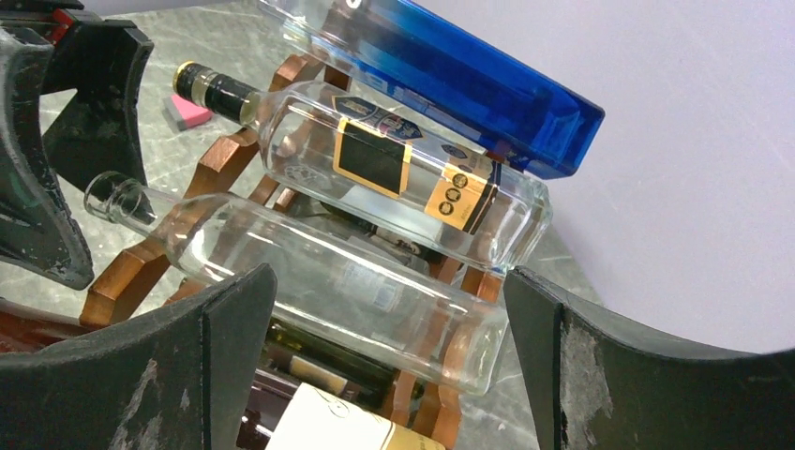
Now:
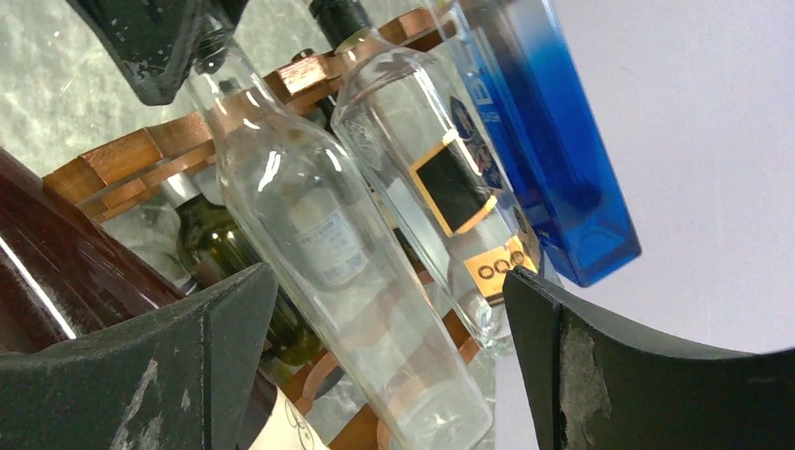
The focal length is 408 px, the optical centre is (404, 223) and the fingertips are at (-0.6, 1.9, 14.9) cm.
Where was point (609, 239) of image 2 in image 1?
[570, 122]
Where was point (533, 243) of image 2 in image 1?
[480, 162]
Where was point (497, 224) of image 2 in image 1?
[422, 165]
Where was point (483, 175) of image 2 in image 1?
[390, 135]
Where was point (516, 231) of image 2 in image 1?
[446, 160]
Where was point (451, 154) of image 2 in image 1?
[351, 136]
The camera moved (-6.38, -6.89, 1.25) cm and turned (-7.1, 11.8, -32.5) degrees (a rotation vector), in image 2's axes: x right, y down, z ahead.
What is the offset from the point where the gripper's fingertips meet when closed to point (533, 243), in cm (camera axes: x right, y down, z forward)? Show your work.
Same point in image 1: (480, 162)
Lens distortion: small
Corrected for the turn = (480, 162) rotated by (7.1, -11.8, 32.5) degrees = (435, 141)
Disparity in y = 141 - 243 = -102 px
Pixels from centre = 141 - 223 = -82 px
Depth = (focal length × move down - pixels from centre × move ahead) / disparity = (408 × (-6.89) - (-82) × 1.25) / (-102) = (-2811.12 - (-102.5)) / (-102) = -2708.62 / (-102) = 26.6 cm
Right of the camera = (x - centre x) × depth / focal length = (533 - 404) × 26.6 / 408 = 8.4 cm
Down from the camera = (y - centre y) × depth / focal length = (243 - 223) × 26.6 / 408 = 1.3 cm
From the fingertips = (right, down, depth) - fingertips = (8.4, 1.3, 26.6) - (-0.6, 1.9, 14.9) = (9.0, -0.6, 11.7) cm
Between the fingers? no
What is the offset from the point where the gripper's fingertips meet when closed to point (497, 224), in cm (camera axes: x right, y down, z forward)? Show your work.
Same point in image 1: (422, 165)
Lens distortion: small
Corrected for the turn = (422, 165) rotated by (7.1, -11.8, 32.5) degrees = (385, 110)
Disparity in y = 110 - 224 = -114 px
Pixels from centre = 110 - 223 = -113 px
Depth = (focal length × move down - pixels from centre × move ahead) / disparity = (408 × (-6.89) - (-113) × 1.25) / (-114) = (-2811.12 - (-141.25)) / (-114) = -2669.87 / (-114) = 23.4 cm
Right of the camera = (x - centre x) × depth / focal length = (497 - 404) × 23.4 / 408 = 5.3 cm
Down from the camera = (y - centre y) × depth / focal length = (224 - 223) × 23.4 / 408 = 0.1 cm
From the fingertips = (right, down, depth) - fingertips = (5.3, 0.1, 23.4) - (-0.6, 1.9, 14.9) = (5.9, -1.8, 8.5) cm
Between the fingers? no
